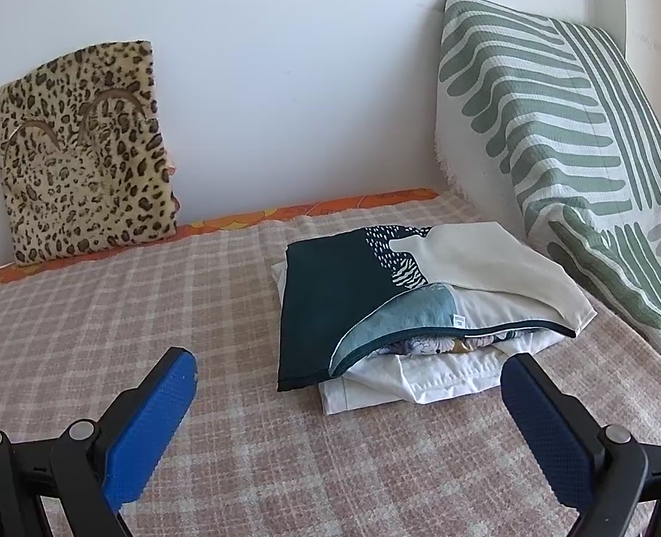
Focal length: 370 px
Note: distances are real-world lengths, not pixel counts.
Q: So how far is point (x=529, y=308) from point (x=168, y=419)?
A: roughly 31.7 cm
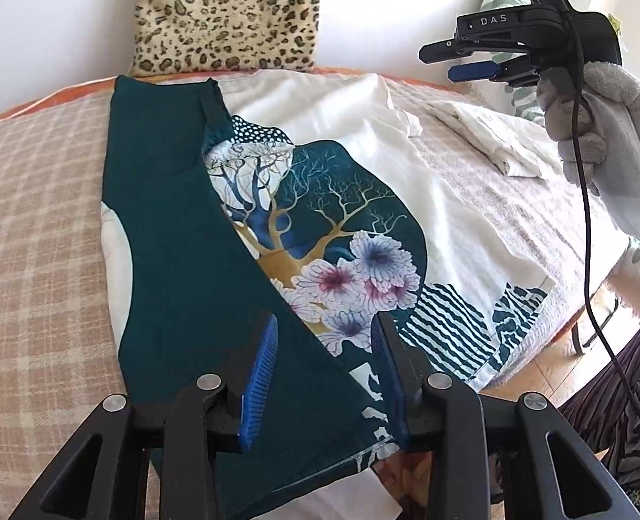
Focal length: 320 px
Q: So how far is point (x=584, y=162) from point (x=136, y=92)?
A: roughly 53.7 cm
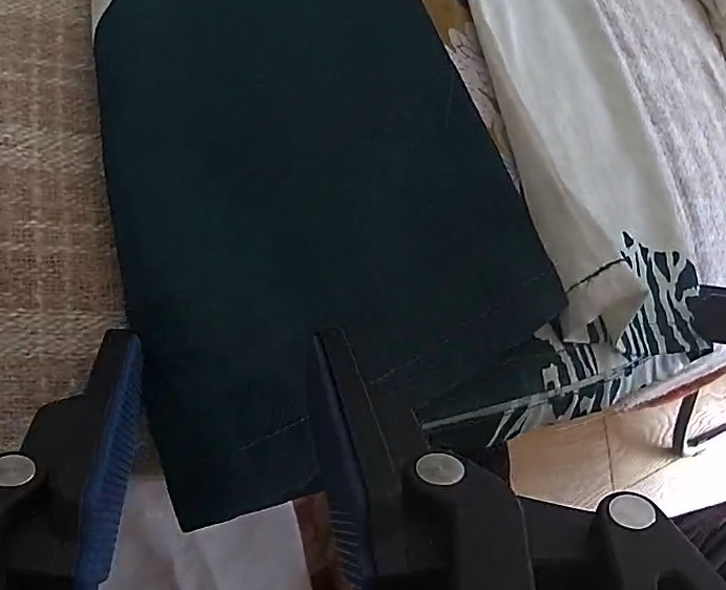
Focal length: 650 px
Q: So how far is point (x=150, y=81) from point (x=411, y=329)?
A: roughly 9.0 cm
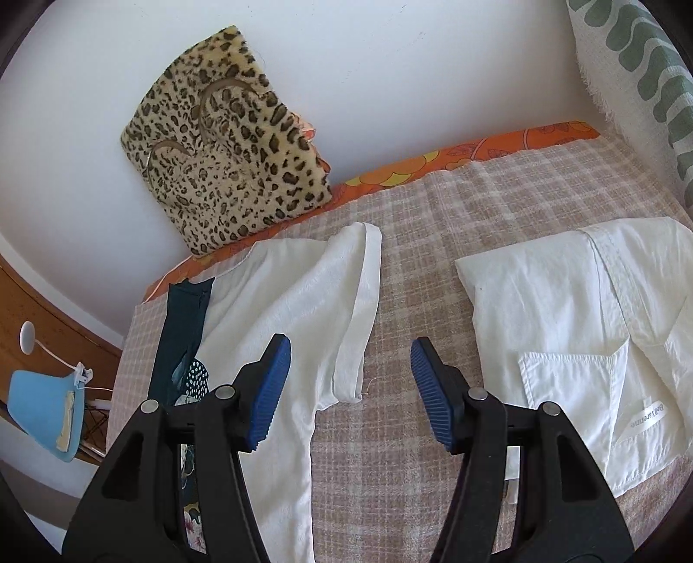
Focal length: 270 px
Q: So how far is point (x=448, y=112) from point (x=341, y=453)?
A: roughly 51.8 cm
